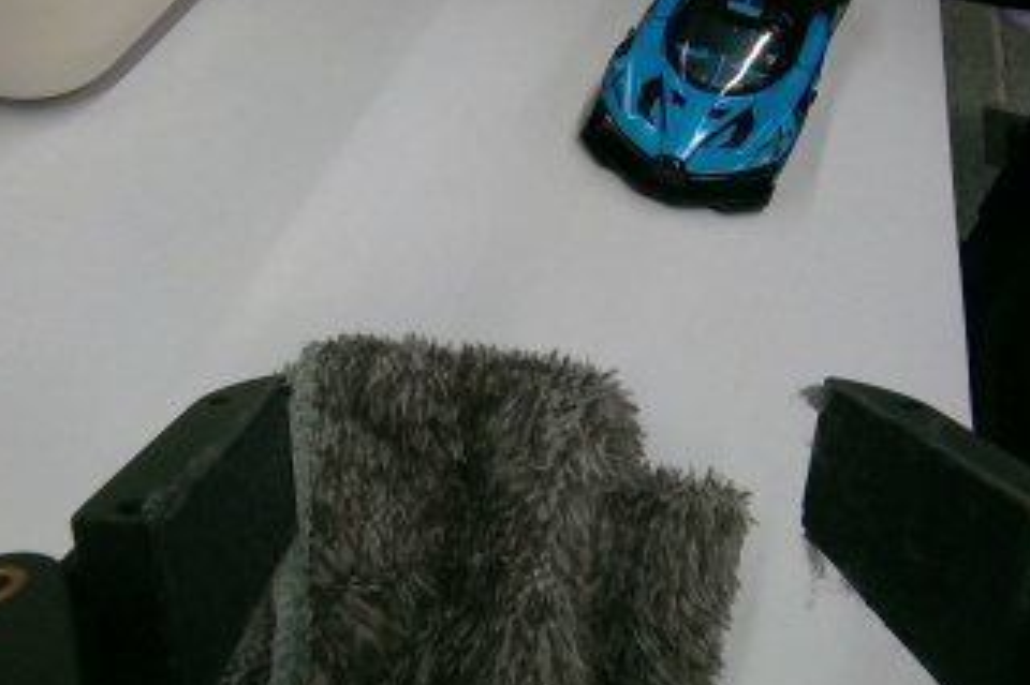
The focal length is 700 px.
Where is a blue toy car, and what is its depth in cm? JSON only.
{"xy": [712, 69], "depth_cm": 23.1}
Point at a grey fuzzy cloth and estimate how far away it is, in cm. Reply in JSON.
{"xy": [497, 612], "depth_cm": 11.4}
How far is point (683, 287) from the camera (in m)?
0.214
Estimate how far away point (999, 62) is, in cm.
143.9
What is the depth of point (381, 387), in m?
0.140
